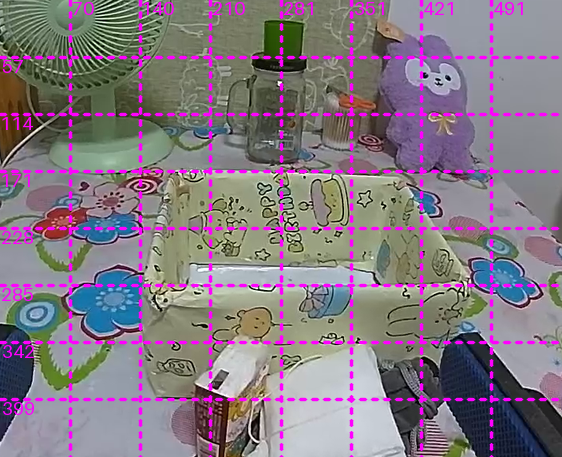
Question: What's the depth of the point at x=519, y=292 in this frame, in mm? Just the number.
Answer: 440

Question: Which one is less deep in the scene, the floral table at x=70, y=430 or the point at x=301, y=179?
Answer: floral table at x=70, y=430

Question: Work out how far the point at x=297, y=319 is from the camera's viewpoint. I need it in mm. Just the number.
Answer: 273

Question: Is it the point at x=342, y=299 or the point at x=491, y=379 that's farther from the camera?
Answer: point at x=342, y=299

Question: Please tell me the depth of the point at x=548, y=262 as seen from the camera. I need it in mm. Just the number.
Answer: 491

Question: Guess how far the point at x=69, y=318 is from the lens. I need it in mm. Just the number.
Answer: 361

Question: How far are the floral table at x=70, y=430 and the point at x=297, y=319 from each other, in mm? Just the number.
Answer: 160

